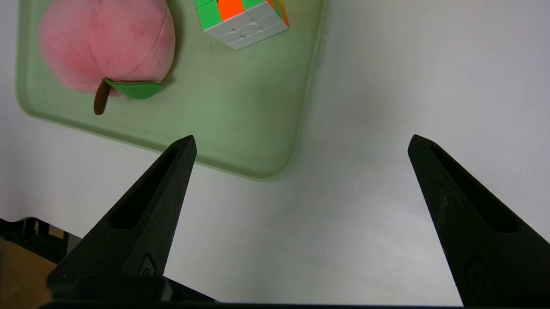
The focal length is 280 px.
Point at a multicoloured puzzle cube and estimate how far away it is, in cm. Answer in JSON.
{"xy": [241, 22], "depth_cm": 21.0}
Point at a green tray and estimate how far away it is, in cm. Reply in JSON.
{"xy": [232, 100], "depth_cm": 26.8}
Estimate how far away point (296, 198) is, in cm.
25.6
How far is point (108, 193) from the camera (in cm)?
33.1
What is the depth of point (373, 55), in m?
0.23
